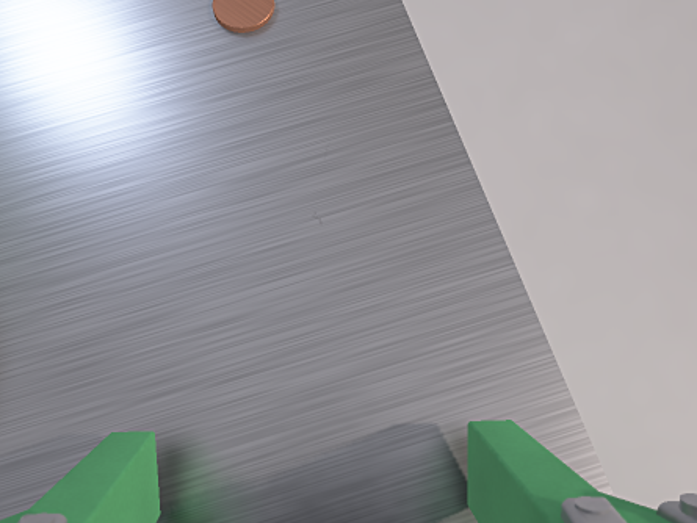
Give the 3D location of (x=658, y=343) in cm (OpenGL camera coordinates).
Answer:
(7.7, -2.1, -15.3)

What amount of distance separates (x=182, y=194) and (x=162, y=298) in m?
0.030

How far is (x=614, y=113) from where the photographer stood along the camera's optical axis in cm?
17.6

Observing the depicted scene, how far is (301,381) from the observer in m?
0.146

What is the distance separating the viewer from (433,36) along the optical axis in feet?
0.603

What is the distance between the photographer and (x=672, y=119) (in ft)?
0.575

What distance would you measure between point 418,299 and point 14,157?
12.1 cm

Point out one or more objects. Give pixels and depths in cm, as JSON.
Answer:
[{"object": "coin", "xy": [243, 5], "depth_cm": 18.3}]

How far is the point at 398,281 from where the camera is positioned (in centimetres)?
15.6

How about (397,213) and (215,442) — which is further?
(397,213)

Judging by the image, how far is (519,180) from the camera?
0.168 m

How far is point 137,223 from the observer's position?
0.160 meters

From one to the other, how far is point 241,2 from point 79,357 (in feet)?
0.378

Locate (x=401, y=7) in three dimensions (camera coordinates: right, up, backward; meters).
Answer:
(0.016, 0.076, -0.186)

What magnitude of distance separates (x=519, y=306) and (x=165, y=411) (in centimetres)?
9.3

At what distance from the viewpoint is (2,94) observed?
17.4cm
